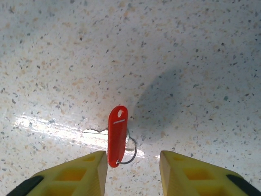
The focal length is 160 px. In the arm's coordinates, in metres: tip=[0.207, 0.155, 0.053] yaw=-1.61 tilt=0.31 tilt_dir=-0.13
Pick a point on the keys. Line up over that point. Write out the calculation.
Keys: at (117, 137)
Going straight down, the gripper lands at: (131, 132)
Gap right in the picture ≈ -0.011 m
Gap up in the picture ≈ 0.003 m
Picture right, in the arm's axes = (cos(yaw), sin(yaw)) = (cos(-1.61), sin(-1.61)) = (-0.039, -0.999)
Picture up, in the arm's axes = (-sin(yaw), cos(yaw)) = (0.999, -0.039)
Move = gap right · picture right + gap up · picture up = -0.011 · (-0.039, -0.999) + 0.003 · (0.999, -0.039) = (0.003, 0.011) m
New position = tip + move = (0.207, 0.155) + (0.003, 0.011) = (0.210, 0.166) m
Length of the move = √(0.003² + 0.011²) = 0.011 m
Lined up to begin with (within 0.02 m)? 0.011 < 0.02, so yes
